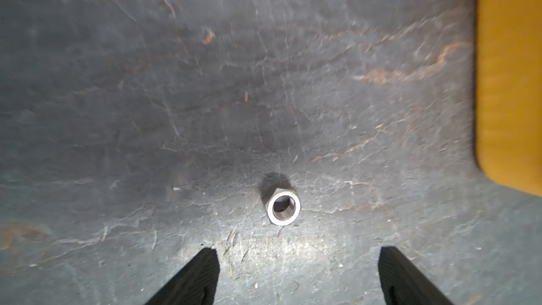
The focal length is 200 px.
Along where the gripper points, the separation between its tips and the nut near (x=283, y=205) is 5 centimetres.
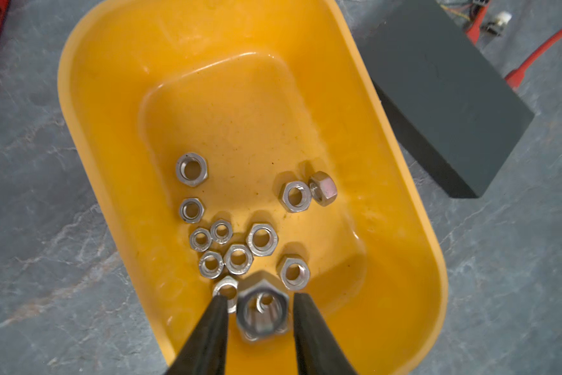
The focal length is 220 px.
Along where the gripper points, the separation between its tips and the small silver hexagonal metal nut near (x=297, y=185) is 10 centimetres.
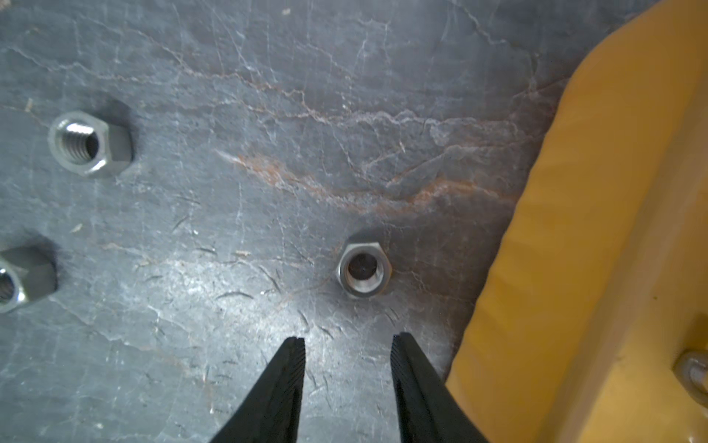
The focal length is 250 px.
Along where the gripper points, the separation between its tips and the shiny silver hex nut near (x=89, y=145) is 5 centimetres.
